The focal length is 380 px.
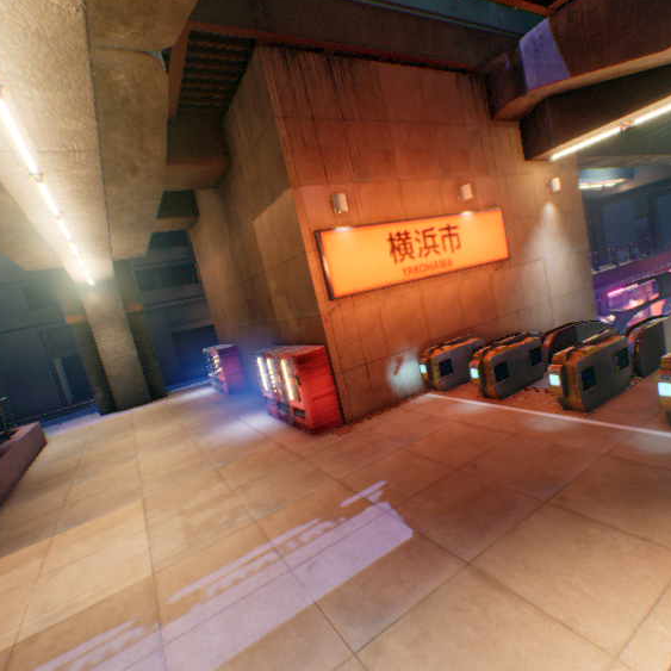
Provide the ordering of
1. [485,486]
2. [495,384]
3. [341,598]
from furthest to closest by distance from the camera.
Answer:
1. [495,384]
2. [485,486]
3. [341,598]

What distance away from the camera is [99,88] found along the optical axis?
6991 mm

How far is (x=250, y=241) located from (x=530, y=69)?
373 inches

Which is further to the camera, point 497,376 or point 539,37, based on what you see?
point 539,37

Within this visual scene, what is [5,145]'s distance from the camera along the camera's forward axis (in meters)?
5.62

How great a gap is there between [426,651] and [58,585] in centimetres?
541

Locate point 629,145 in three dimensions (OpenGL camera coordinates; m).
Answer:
(18.73, 11.99, -23.73)

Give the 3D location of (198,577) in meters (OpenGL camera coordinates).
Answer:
(-1.79, -3.19, -5.00)

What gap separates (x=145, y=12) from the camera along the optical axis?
17.5ft

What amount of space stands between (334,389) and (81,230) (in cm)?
761

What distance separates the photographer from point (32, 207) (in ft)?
26.3

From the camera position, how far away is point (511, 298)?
12618 mm

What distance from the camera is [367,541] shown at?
16.0 ft

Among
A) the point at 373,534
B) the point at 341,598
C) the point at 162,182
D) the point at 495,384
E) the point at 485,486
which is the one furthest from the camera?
the point at 162,182

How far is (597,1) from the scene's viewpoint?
9.13 m

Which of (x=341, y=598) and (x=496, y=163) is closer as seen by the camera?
(x=341, y=598)

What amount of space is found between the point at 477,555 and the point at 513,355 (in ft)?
18.9

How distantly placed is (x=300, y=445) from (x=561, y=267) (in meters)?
11.8

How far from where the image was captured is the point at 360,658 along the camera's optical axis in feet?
10.9

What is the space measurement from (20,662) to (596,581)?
6.19 meters

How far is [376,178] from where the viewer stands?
33.0 ft

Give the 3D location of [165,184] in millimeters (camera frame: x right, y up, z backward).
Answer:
(-4258, 3787, -9941)
